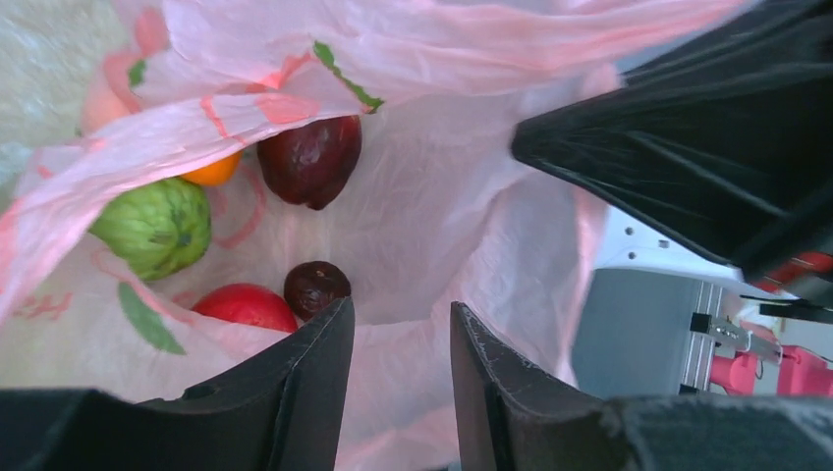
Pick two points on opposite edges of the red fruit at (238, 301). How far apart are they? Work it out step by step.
Real span ≈ 5.7 cm
Opposite edges: (205, 296), (291, 311)
Span in pixels = √((291 − 205)² + (311 − 296)²) = 87 px
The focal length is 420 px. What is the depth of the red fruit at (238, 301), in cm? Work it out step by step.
Depth = focal length × real span ÷ span in pixels = 420 × 5.7 ÷ 87 = 27.5 cm
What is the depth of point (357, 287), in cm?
34.9
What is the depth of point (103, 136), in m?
0.14
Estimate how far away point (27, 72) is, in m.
0.26
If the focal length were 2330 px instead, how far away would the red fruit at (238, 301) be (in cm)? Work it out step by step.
Depth = focal length × real span ÷ span in pixels = 2330 × 5.7 ÷ 87 = 152.7 cm
